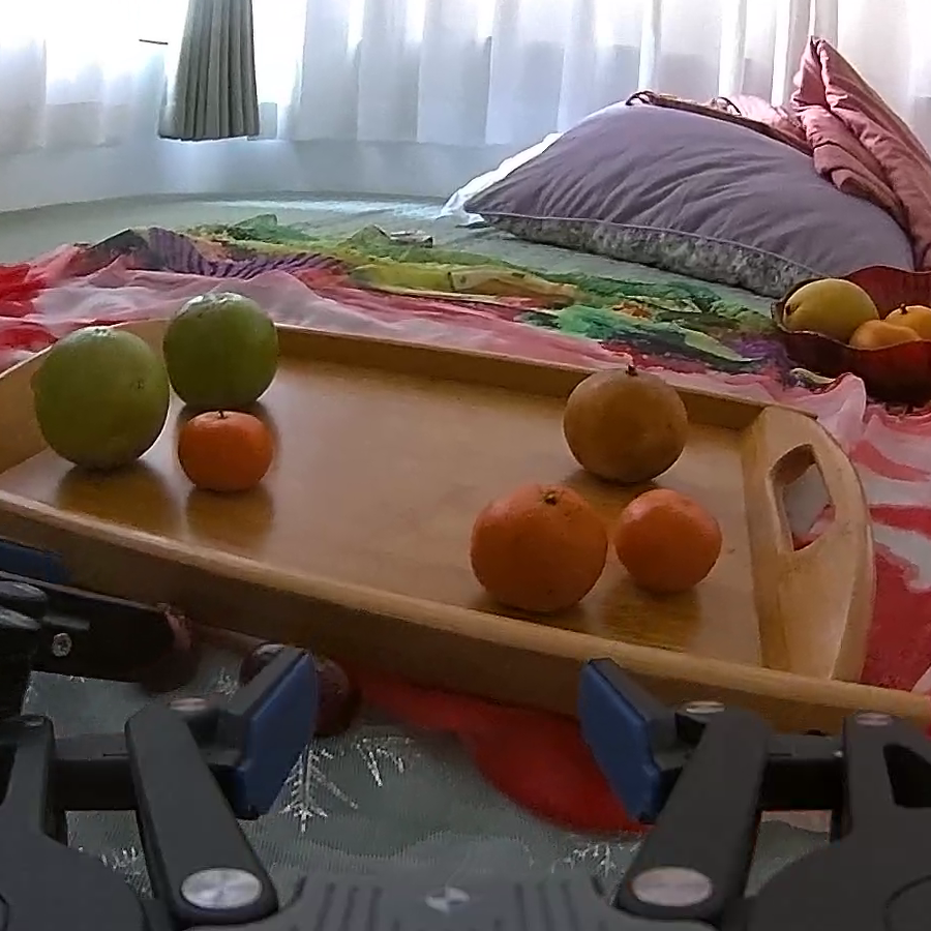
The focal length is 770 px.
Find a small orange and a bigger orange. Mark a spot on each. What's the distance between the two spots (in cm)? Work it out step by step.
Small orange: pixel (668, 543), depth ≈ 23.3 cm
Bigger orange: pixel (537, 543), depth ≈ 21.7 cm
Gap in the image plane ≈ 4.3 cm
Depth gap = 23.3 − 21.7 = 1.6 cm
Total distance = √(gap in the image plane² + depth gap²) = √(4.3² + 1.6²) = 4.6 cm
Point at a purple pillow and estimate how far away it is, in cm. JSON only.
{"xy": [686, 192], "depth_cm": 96.6}
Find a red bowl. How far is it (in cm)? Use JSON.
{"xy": [916, 370], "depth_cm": 49.0}
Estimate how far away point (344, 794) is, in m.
0.17
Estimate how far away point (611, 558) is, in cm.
26.1
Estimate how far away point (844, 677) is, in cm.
17.8
